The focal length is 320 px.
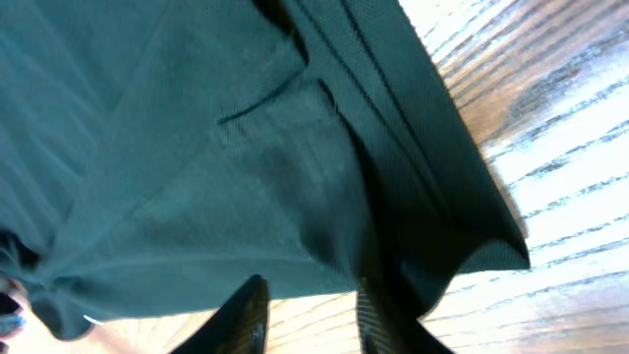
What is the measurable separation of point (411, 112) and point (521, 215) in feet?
0.155

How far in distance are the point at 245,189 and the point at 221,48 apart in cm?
5.6

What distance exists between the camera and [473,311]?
12.7cm

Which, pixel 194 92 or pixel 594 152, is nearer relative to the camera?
pixel 594 152

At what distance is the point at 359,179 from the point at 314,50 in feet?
0.140

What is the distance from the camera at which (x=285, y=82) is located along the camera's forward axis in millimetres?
100

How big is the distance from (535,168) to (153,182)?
0.160 m

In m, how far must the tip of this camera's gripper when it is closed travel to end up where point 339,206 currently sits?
0.033

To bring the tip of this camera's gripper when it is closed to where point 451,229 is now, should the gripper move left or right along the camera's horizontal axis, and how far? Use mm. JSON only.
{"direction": "right", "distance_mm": 45}

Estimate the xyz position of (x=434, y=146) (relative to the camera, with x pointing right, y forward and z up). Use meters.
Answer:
(0.036, 0.093, 0.009)

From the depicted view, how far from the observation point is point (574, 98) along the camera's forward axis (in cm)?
7.5

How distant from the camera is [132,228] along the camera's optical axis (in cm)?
19.2

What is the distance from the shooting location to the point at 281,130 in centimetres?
11.1

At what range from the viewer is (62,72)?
0.153 metres

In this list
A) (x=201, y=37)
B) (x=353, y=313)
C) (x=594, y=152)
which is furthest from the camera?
(x=353, y=313)

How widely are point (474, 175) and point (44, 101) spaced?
0.218 metres

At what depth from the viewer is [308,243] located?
0.130 metres

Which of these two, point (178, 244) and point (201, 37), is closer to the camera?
point (201, 37)

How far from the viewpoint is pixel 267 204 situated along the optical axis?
0.132 m

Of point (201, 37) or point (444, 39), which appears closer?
point (444, 39)

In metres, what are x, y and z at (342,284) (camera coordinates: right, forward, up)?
(0.014, 0.140, -0.048)

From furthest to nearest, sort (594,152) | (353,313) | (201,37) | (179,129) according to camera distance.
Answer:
(353,313)
(179,129)
(201,37)
(594,152)

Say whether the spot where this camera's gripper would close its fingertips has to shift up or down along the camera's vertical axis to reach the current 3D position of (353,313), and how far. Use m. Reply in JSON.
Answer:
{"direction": "down", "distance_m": 0.035}

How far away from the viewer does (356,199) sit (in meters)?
0.110

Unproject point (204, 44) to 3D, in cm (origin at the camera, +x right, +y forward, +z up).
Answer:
(-3.5, 10.5, 4.3)

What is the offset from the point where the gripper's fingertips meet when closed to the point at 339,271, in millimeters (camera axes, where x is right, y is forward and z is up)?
(12, 36, -5)
